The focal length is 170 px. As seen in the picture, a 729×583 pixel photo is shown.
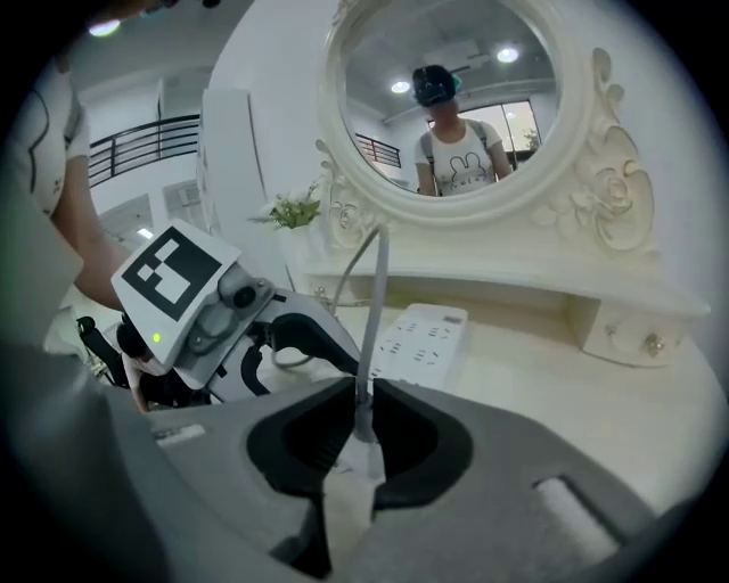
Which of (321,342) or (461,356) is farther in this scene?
(461,356)

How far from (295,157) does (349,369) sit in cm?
66.9

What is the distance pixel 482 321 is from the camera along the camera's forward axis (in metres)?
0.239

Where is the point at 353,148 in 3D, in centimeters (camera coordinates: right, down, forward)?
(-3.1, -33.6, 33.5)

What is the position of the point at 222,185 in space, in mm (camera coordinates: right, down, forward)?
(-666, -492, 579)

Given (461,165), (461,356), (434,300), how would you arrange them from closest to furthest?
(461,356) < (434,300) < (461,165)

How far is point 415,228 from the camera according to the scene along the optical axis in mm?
321

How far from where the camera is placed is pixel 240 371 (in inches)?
4.01

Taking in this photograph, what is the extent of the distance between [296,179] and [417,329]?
632 millimetres

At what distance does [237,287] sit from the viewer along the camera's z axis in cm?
10.5

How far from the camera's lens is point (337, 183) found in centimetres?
38.9

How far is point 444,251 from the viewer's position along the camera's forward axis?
0.987 feet

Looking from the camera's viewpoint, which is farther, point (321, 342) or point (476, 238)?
point (476, 238)

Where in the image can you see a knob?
(654, 344)

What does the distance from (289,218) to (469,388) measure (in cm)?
55.2

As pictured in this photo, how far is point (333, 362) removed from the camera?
16.2 cm

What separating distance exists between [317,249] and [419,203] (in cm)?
34.9

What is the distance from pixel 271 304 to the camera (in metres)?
0.140
